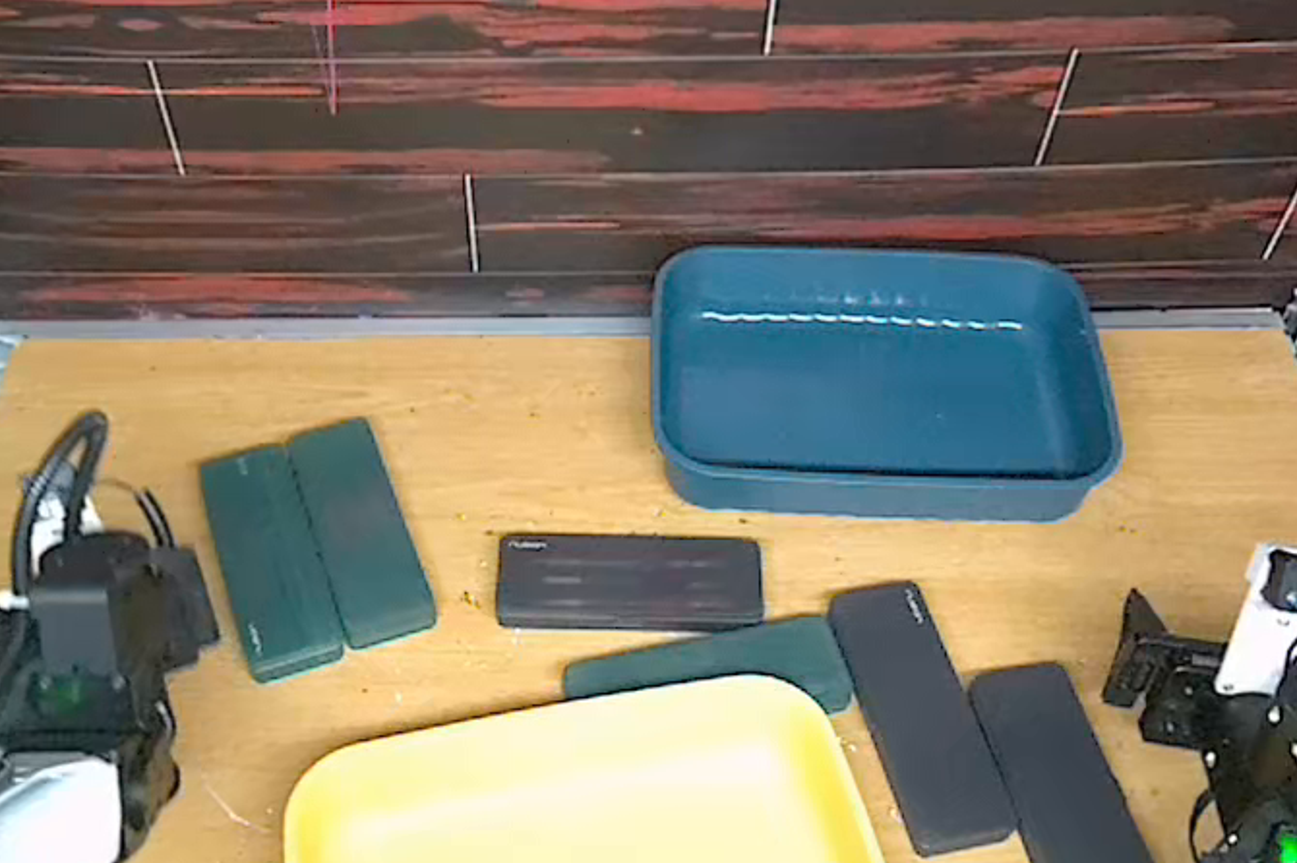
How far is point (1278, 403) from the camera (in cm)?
117.3
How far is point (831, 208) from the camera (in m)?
1.141
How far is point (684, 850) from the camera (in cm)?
91.7
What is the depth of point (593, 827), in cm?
92.5
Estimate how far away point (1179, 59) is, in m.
1.040
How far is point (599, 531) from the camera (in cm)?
109.1
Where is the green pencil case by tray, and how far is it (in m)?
(806, 647), 1.029 m
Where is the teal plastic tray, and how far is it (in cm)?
(912, 387), 116.6 cm
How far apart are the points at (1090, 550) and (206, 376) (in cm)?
73.0
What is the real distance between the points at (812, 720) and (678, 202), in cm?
45.4
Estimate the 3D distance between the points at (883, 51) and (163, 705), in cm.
67.8
